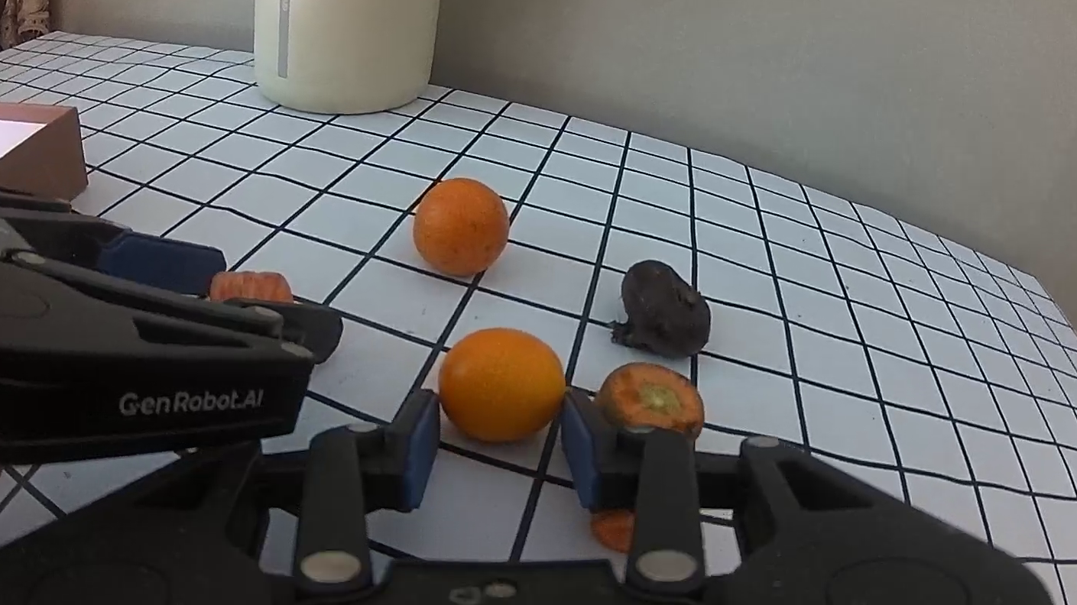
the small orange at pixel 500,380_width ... 3.3 centimetres
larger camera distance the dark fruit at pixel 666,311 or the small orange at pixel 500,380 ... the dark fruit
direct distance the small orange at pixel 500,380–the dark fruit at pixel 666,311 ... 8.9 centimetres
